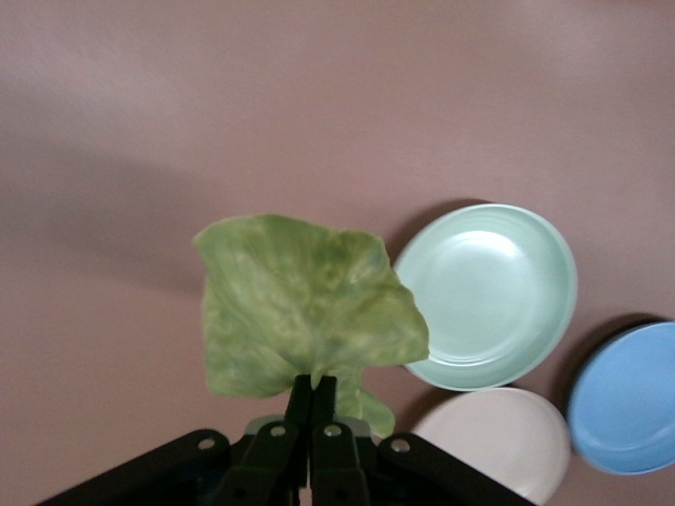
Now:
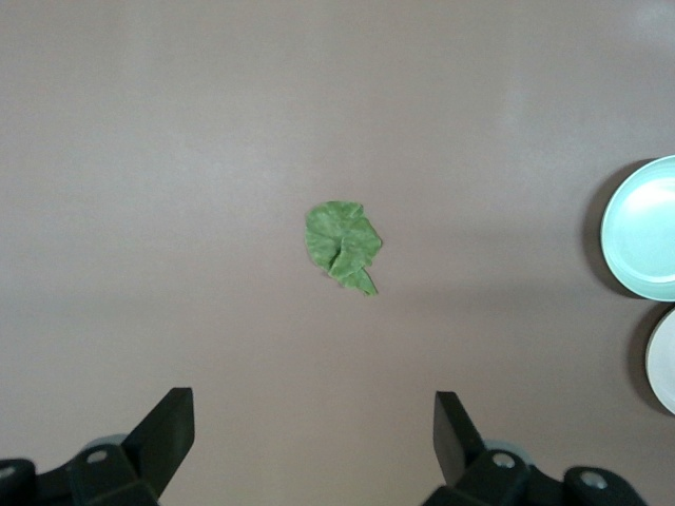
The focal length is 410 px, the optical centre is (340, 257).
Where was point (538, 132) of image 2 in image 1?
[347, 112]
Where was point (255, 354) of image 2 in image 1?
out of view
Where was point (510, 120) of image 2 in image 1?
[311, 81]
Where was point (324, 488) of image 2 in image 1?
out of view
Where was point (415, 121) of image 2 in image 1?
[157, 29]
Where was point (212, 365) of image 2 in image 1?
out of view
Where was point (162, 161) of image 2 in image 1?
out of view
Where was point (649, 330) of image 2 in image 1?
[419, 413]
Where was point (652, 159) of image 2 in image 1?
[486, 201]
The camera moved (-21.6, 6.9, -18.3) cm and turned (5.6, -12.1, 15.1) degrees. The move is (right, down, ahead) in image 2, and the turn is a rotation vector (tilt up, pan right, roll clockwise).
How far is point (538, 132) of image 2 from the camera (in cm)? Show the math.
Match in image 1: (347, 112)
Lens distortion: small
Without the rotation = (347, 112) rotated by (-5.6, 12.1, -15.1) degrees = (400, 145)
Parallax in x = 400 - 538 = -138 px
Pixels from centre = 400 - 340 = 60 px
Depth = (focal length · move right - pixels from centre · move ahead) / parallax = (410 · (-21.6) - 60 · (-18.3)) / (-138) = (-8856 - (-1098)) / (-138) = -7758 / (-138) = 56.2 cm
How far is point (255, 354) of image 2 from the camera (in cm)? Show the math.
Match in image 1: out of view, so can't triangulate
Depth ≈ 60.8 cm
